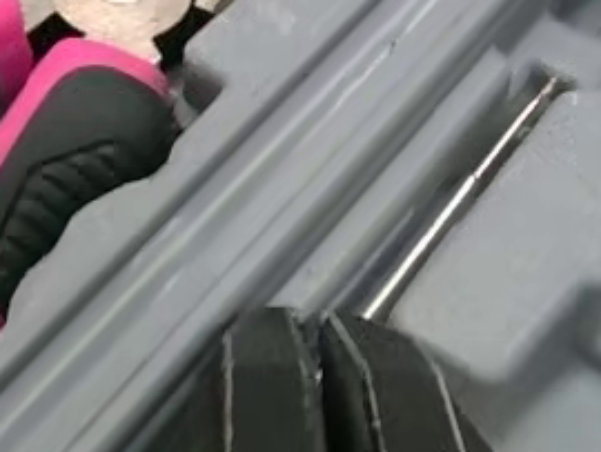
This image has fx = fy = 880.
Distance of the thin metal shaft @ 470,188 from the lens, in centimeters? Leave out the unit. 11.2
Tell me how far it is between the thin metal shaft @ 470,188 and pixel 421,246. Report lengths in centimeters. Leave out the unit. 1.1
depth check: pixel 83,299 vs pixel 56,61, which is farther pixel 56,61
Please tell me the depth of pixel 421,246 as seen from the camera. Report lengths in centimeters. Leave out the unit. 10.7
